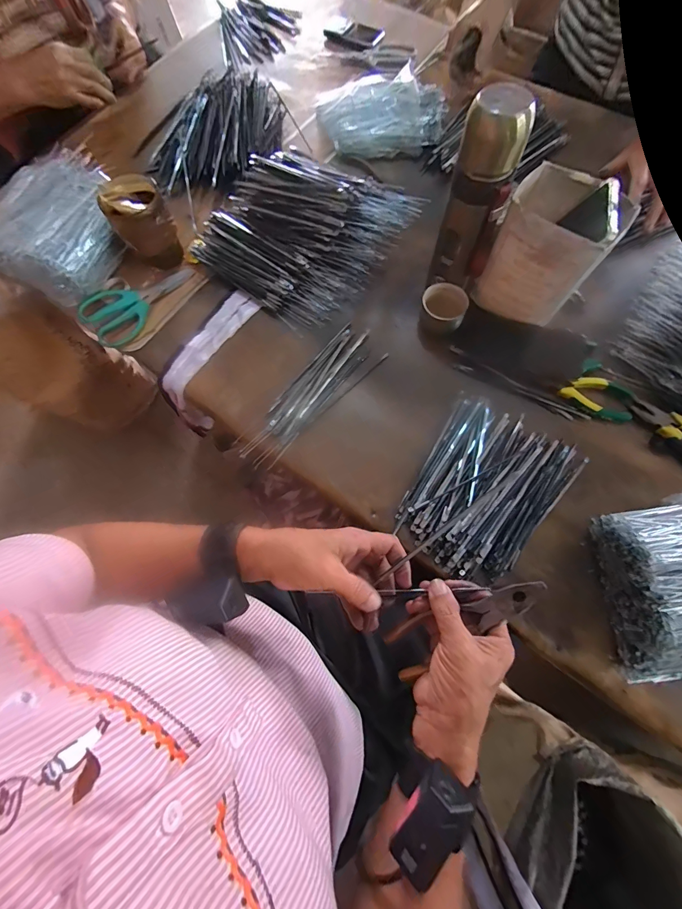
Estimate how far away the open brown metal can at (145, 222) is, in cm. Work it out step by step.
Edges: (117, 177), (173, 269)
Physical span ≈ 16.9 cm
Span in pixels = sqrt((173 - 117)^2 + (269 - 177)^2) = 108 px
Focal length ≈ 360 px
Distance from the camera = focal length * physical span / span in pixels = 360 * 16.9 / 108 = 56.3 cm
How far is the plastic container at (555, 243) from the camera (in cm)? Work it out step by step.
Edges: (612, 178), (498, 317)
Physical span ≈ 23.2 cm
Span in pixels = sqrt((612 - 498)^2 + (317 - 178)^2) = 180 px
Distance from the camera = focal length * physical span / span in pixels = 360 * 23.2 / 180 = 46.4 cm
